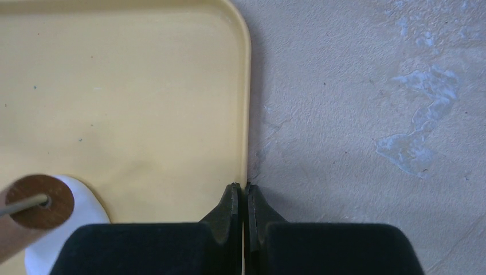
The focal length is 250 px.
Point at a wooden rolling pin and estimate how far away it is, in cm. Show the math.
Pixel: (39, 194)
Endpoints: (9, 186), (41, 236)
Size in the image = √((41 − 9)² + (236 − 186)²) = 59 px
Actual size ≈ 2.8 cm
Distance = focal length × actual size / size in the image = 250 × 2.8 / 59 = 11.9 cm
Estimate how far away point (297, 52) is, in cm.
14.1
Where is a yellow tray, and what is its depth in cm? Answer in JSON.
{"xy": [125, 74], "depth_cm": 16.0}
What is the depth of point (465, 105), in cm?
12.8
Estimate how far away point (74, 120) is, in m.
0.171
